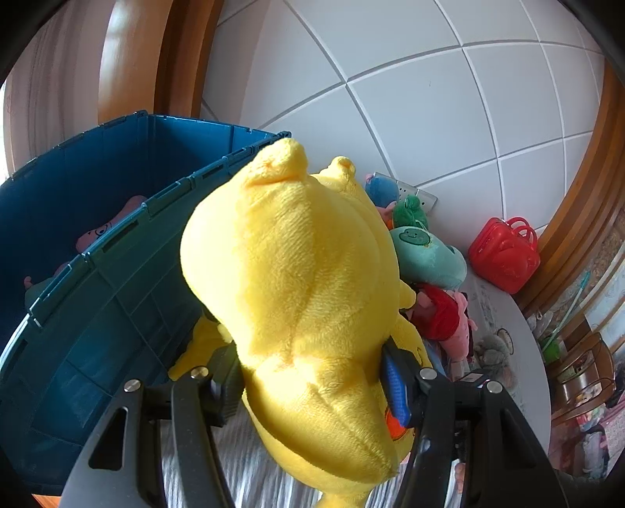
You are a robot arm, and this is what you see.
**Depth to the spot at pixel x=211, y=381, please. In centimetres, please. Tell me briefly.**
The spot at pixel x=211, y=381 sits about 7 centimetres away.

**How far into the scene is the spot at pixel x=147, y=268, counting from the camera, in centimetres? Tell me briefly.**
Somewhere near 15 centimetres.

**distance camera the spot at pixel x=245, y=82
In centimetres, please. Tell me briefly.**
About 57 centimetres from the camera.

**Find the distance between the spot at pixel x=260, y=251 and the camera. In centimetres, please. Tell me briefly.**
Looks like 8 centimetres.

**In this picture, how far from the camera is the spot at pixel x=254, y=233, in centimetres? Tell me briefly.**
The depth is 8 centimetres.

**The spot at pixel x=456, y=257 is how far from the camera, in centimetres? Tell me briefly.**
44 centimetres or so.

